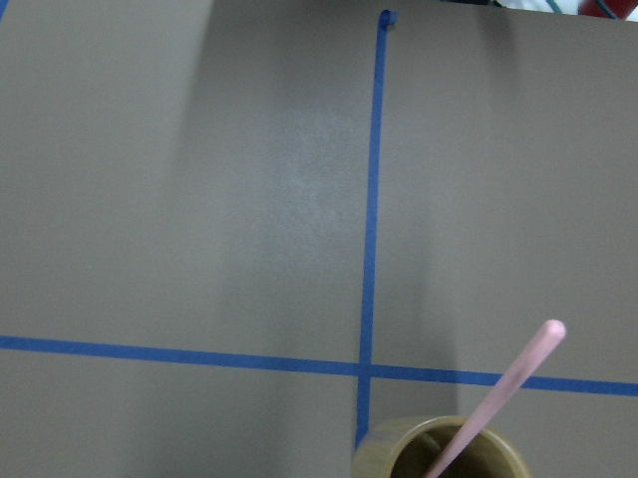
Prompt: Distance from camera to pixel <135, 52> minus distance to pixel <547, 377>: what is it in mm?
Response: My estimate is 89 millimeters.

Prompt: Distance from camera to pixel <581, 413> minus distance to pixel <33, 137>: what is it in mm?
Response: My estimate is -58 millimeters.

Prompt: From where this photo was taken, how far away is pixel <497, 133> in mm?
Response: It's roughly 457 millimeters from the lens.

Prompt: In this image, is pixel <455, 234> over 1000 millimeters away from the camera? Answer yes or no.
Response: No

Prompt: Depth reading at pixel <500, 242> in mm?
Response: Approximately 418 millimeters.

